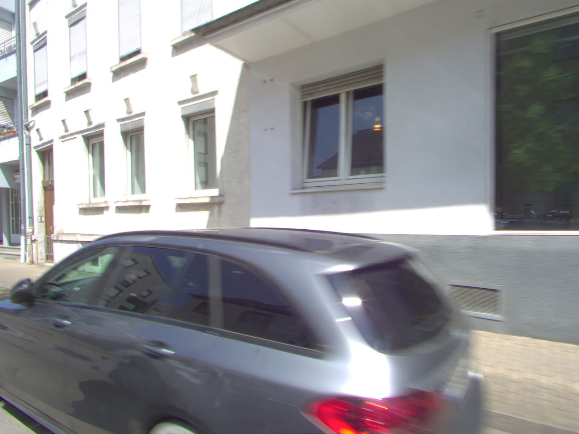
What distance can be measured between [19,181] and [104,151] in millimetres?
5734

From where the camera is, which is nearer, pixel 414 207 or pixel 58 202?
pixel 414 207

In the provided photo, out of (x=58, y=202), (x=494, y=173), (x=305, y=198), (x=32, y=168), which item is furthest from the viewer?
(x=32, y=168)

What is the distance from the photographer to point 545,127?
3876 millimetres

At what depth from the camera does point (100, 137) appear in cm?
1001

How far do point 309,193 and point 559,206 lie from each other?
3.29m

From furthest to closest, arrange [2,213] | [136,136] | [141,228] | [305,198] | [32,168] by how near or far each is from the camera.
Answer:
1. [2,213]
2. [32,168]
3. [136,136]
4. [141,228]
5. [305,198]

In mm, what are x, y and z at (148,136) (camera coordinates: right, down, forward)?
(-3214, -1770, 8375)

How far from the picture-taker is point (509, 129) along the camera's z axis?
164 inches

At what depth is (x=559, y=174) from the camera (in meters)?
3.92

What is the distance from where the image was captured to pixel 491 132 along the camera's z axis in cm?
414

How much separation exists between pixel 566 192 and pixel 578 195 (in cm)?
49

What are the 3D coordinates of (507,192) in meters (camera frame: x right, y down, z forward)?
(2.91, -0.31, 4.58)

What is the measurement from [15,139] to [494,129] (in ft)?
49.7

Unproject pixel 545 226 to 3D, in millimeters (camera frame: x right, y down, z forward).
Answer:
(2888, 105, 3844)

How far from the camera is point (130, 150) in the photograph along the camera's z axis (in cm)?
917

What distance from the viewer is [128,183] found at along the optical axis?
9.20 metres

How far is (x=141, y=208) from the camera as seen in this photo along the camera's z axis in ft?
28.2

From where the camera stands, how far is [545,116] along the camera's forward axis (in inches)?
156

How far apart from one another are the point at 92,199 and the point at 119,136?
2327mm

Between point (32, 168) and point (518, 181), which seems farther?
point (32, 168)

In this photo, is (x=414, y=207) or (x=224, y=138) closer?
(x=414, y=207)

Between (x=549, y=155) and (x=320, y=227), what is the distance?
10.1 feet
